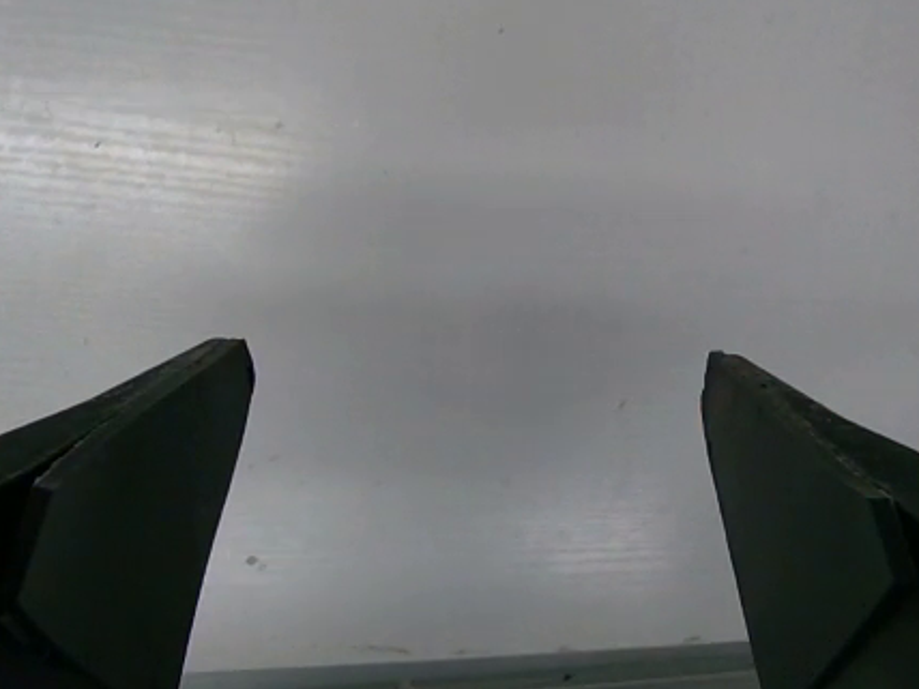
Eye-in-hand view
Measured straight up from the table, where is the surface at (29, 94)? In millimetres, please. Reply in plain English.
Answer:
It's 0 mm up.
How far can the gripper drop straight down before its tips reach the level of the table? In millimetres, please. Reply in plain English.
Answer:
The tips are 186 mm up.
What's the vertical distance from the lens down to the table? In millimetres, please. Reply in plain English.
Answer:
It's 330 mm up.
